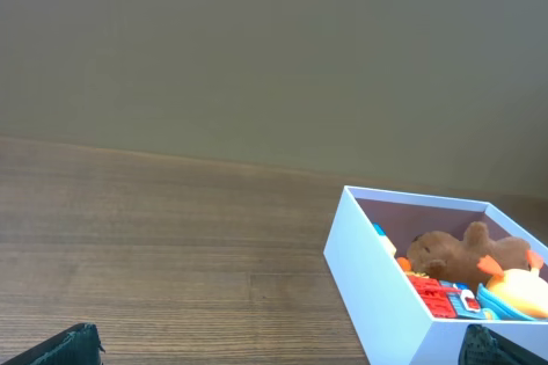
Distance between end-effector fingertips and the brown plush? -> 31.9 centimetres.
